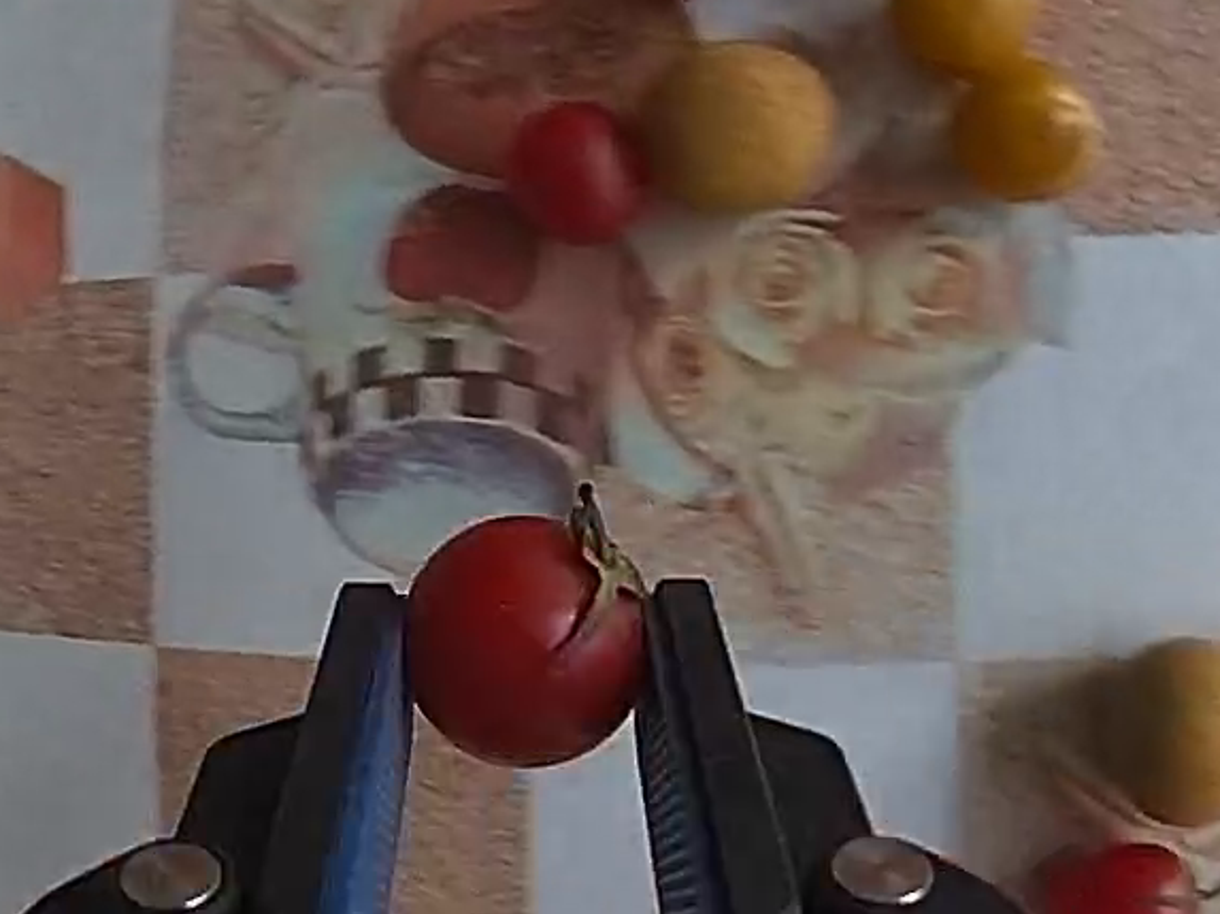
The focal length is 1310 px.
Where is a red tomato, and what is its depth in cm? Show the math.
Pixel: (518, 627)
Opposite edges: (523, 516), (523, 765)
Apparent size = 765 - 516 = 249 px
Actual size: about 2.1 cm
Distance = focal length * actual size / apparent size = 1310 * 2.1 / 249 = 11.0 cm
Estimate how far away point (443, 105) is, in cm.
21.6
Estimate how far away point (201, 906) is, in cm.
7.2
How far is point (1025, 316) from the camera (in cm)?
19.0
